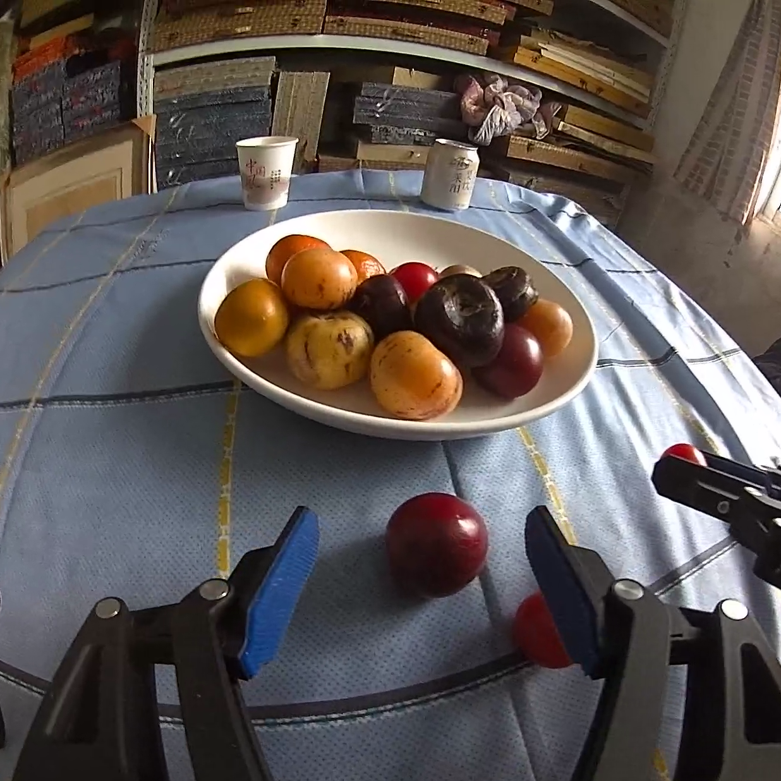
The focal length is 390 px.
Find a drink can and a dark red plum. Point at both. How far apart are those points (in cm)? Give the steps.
Drink can: at (452, 173), depth ≈ 40.1 cm
Dark red plum: at (437, 544), depth ≈ 12.7 cm
Difference in the image plane ≈ 33.7 cm
Depth difference = 40.1 − 12.7 = 27.4 cm
Distance = √(difference in the image plane² + depth difference²) = √(33.7² + 27.4²) = 43.4 cm
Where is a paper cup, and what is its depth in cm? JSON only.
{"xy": [266, 172], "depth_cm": 33.9}
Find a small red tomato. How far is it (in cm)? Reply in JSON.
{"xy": [531, 629], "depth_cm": 12.0}
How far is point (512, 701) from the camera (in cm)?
11.6
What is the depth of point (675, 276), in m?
1.297
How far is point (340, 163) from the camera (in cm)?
106.7
